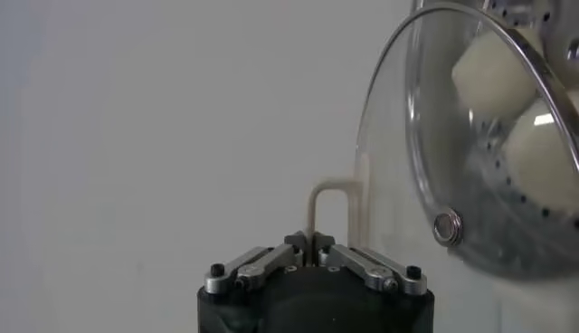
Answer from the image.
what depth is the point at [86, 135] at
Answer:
about 50.7 cm
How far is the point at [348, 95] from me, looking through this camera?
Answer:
about 48.8 cm
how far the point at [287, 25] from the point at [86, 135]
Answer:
about 39.0 cm
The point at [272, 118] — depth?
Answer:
about 48.9 cm
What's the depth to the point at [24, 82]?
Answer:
about 51.4 cm
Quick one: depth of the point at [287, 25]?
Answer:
about 49.2 cm
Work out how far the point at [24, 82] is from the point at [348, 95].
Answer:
about 56.0 cm
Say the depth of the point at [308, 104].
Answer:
about 48.8 cm
